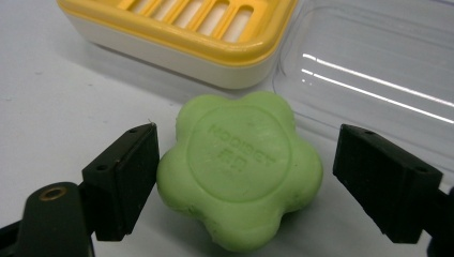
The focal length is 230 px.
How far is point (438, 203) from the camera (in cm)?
6.4
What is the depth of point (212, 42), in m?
0.107
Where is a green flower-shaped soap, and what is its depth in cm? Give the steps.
Pixel: (241, 165)
Edge pixels: (181, 108), (286, 212)
Span in pixels = √((286 - 181)² + (212 - 108)²) = 148 px
Physical span ≈ 5.7 cm
Distance = focal length · physical span / span in pixels = 230 · 5.7 / 148 = 8.9 cm
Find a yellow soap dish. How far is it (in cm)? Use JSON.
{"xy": [182, 32], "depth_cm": 11.0}
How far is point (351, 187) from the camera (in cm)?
8.6
